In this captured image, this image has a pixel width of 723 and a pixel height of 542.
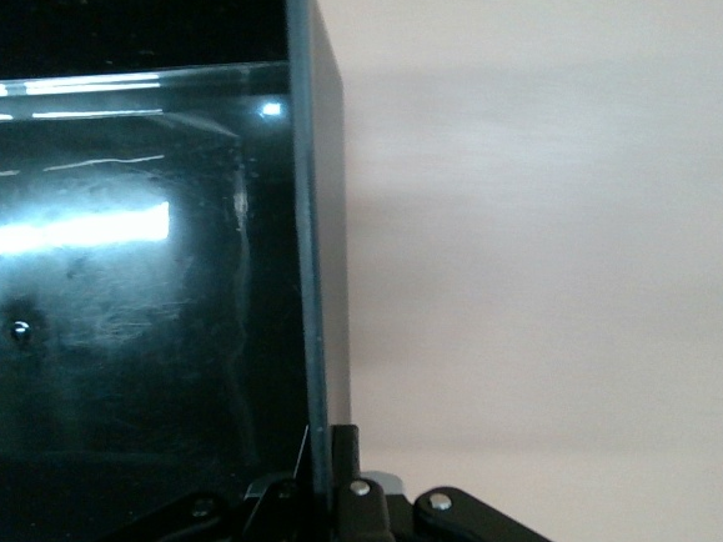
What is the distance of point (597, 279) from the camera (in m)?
0.317

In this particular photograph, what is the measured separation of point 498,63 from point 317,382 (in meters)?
0.262

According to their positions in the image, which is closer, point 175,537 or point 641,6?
point 175,537

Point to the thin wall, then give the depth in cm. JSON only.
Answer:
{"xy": [319, 249], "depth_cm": 9.9}

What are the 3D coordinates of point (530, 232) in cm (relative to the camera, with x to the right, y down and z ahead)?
(11.0, -2.5, 31.5)

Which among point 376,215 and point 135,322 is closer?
point 135,322

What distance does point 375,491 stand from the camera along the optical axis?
11.6cm

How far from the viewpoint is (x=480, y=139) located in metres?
0.307

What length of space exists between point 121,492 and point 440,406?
8.15 inches

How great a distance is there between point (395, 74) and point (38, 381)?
0.261 meters

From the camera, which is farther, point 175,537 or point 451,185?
point 451,185

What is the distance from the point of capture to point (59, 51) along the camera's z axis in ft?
0.591

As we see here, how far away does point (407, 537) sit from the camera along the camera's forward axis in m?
0.107

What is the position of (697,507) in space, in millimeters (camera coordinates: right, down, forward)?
(241, 169, 339)

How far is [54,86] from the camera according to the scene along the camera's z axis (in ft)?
0.684

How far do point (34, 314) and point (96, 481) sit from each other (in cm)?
8.5

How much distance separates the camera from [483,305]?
327mm

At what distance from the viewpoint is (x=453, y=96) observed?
11.97 inches
